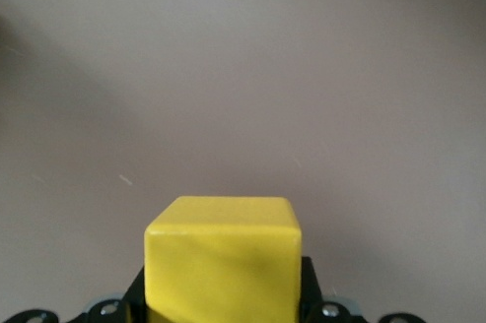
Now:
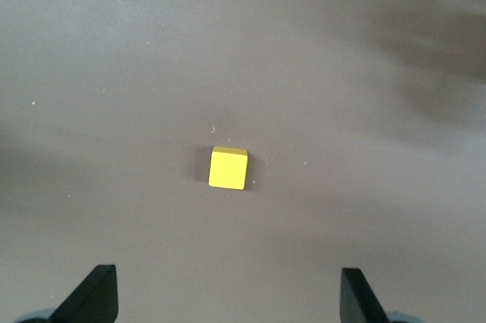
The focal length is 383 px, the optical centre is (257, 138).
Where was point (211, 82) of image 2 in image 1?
[358, 236]
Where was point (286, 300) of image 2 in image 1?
out of view
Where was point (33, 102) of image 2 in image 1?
[127, 179]
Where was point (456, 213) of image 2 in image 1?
out of view
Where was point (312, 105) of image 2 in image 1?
[471, 309]
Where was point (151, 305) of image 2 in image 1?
out of view
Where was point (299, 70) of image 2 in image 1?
[473, 262]
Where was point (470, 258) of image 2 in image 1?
out of view
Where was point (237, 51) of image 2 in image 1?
[405, 212]
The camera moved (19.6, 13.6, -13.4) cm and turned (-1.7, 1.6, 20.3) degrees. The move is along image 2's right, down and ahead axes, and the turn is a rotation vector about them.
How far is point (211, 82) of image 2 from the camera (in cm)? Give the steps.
In image 1: (358, 236)
Lens distortion: small
With the camera's turn undone = (358, 236) rotated by (1.7, -1.6, -20.3) degrees = (372, 185)
Disparity in x = 372 − 211 = 161 px
Pixels from centre = 372 − 257 = 115 px
Depth = (focal length × move right − pixels from centre × move ahead) / disparity = (383 × 19.6 − 115 × (-13.4)) / 161 = (7506.8 − (-1541)) / 161 = 9047.8 / 161 = 56.2 cm
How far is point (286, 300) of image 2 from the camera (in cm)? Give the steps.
In image 1: out of view, so can't triangulate
Depth by eye ≈ 61.1 cm
